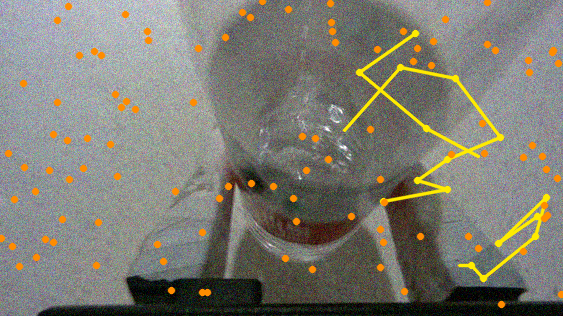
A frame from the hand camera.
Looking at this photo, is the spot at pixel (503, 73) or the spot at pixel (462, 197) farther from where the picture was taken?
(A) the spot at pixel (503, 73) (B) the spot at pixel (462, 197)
A
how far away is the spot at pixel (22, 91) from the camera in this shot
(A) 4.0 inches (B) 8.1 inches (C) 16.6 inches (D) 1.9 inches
B
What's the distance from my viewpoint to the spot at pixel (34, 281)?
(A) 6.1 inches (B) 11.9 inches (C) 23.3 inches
A
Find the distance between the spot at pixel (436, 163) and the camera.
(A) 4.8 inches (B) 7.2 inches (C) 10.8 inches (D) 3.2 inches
B
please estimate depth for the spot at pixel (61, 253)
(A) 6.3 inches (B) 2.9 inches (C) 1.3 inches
A
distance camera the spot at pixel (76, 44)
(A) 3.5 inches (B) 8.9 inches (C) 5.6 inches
B
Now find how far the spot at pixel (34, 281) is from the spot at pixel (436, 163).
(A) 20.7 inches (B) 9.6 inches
B
